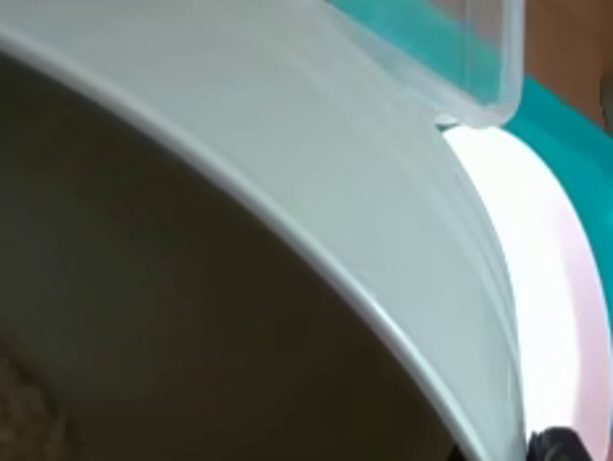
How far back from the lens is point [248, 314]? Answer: 13.8 cm
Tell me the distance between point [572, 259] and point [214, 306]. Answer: 31.8 cm
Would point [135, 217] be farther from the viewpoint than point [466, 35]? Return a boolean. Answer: false
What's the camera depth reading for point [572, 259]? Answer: 42.3 cm
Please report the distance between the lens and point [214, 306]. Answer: 14.1 cm
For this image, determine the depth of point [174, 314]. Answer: 14.4 cm
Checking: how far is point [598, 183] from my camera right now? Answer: 49.9 cm
